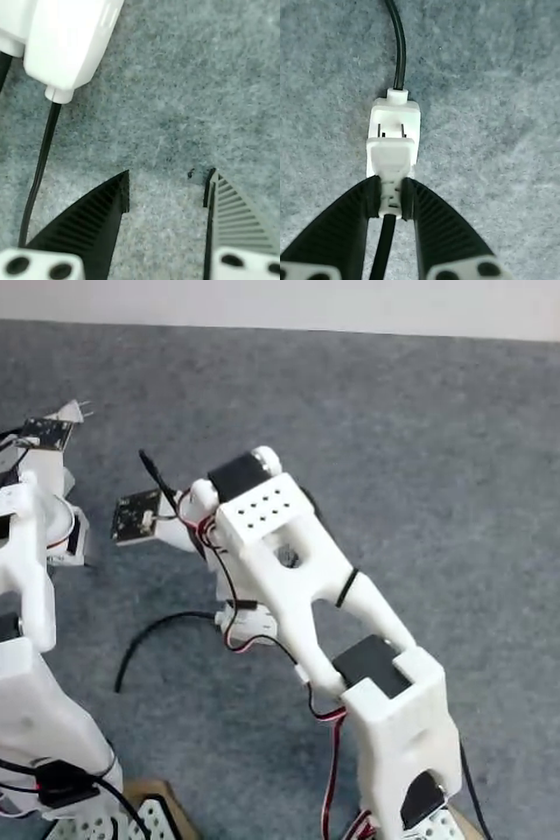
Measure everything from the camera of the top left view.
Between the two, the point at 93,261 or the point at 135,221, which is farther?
the point at 135,221

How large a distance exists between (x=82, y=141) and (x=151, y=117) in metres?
0.03

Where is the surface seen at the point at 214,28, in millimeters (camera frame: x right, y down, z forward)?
(29, -43, 104)

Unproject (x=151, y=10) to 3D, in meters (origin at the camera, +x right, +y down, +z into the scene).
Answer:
(0.004, -0.050, 0.103)

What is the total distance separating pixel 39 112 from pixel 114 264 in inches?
3.31

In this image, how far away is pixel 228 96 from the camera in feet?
0.36

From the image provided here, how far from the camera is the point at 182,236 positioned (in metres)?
0.13

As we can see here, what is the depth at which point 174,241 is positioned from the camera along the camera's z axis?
0.430ft

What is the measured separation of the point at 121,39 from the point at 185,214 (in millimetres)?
84

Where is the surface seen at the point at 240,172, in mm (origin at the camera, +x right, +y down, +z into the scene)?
(45, 14, 120)

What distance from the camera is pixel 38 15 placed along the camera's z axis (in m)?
0.08

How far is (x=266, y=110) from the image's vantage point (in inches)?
4.38

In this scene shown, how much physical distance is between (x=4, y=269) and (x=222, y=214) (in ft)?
0.23

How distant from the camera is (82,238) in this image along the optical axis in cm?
8.5

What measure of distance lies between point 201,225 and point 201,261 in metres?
0.02

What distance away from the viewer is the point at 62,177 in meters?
0.13

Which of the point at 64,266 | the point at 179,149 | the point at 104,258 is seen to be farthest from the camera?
the point at 179,149

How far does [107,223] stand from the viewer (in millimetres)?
96

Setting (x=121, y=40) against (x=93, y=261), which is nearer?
(x=93, y=261)

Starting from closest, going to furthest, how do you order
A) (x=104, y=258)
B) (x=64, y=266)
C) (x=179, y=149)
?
(x=64, y=266) → (x=104, y=258) → (x=179, y=149)

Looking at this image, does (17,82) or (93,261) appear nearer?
(93,261)

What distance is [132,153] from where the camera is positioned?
0.12 m

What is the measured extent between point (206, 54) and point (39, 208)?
105mm
